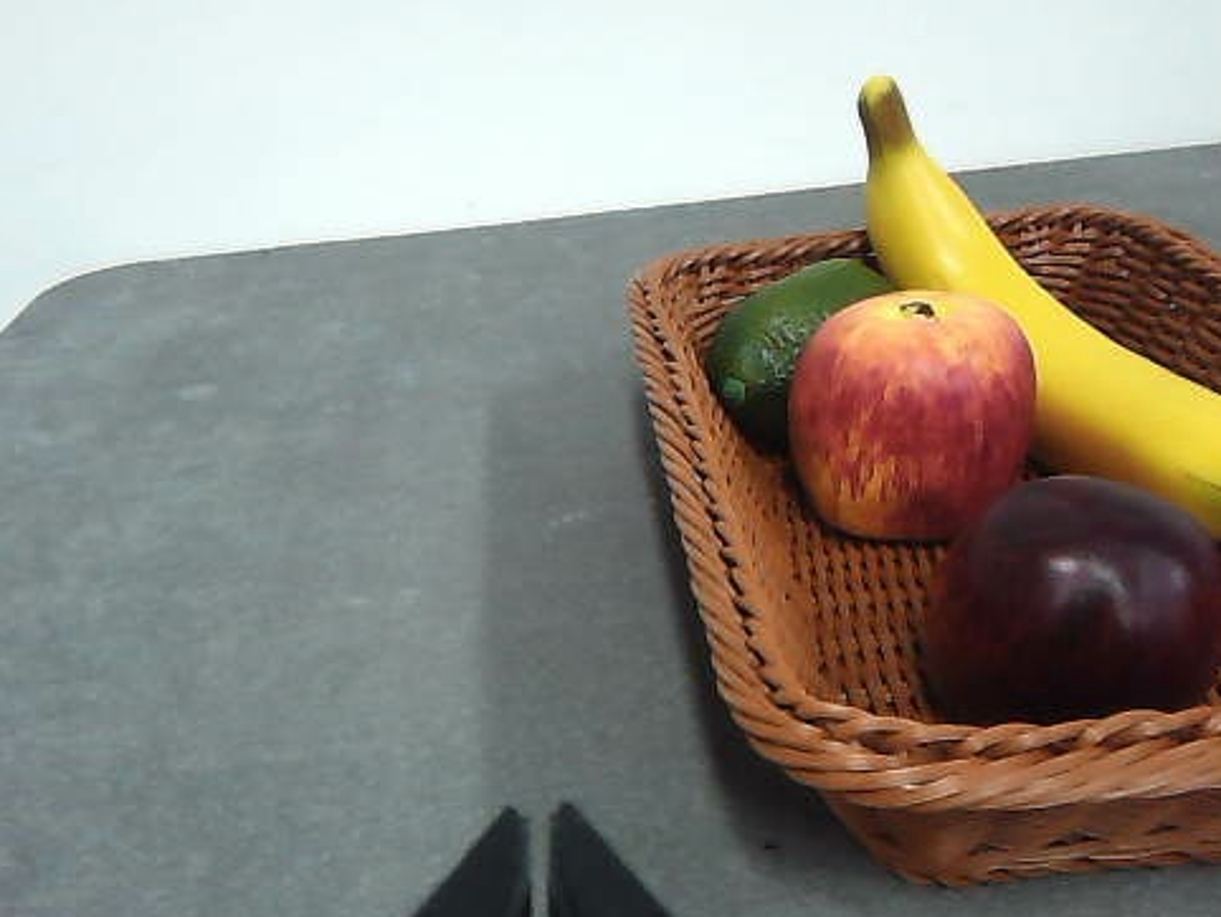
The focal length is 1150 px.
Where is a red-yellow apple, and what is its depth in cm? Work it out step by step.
Position in the image: (913, 386)
Edge pixels: (911, 290), (911, 538)
Size in pixels = 538 - 290 = 248 px
Real size ≈ 7.2 cm
Depth = focal length × real size / size in pixels = 1150 × 7.2 / 248 = 33.4 cm
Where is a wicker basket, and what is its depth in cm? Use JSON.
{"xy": [811, 611], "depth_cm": 32.3}
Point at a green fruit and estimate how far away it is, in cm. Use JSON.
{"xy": [761, 335], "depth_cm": 37.9}
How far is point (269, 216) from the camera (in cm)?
69.1
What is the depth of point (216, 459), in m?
0.465
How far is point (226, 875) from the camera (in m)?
0.277
